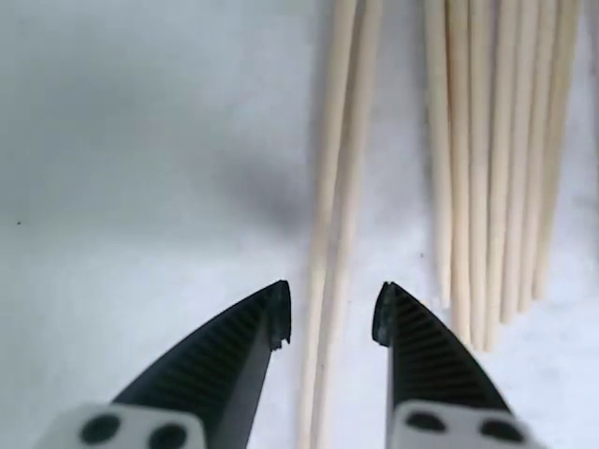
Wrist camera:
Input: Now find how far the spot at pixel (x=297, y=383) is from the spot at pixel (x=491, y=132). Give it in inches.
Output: approximately 4.5 inches
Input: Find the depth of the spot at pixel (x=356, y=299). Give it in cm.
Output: approximately 15.4 centimetres
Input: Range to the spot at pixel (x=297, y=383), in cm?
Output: approximately 15.9 centimetres
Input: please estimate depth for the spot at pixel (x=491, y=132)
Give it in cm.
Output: approximately 14.4 centimetres
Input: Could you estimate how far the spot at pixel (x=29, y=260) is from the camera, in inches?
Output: approximately 5.4 inches
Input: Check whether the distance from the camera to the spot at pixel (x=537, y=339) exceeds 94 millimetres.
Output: yep
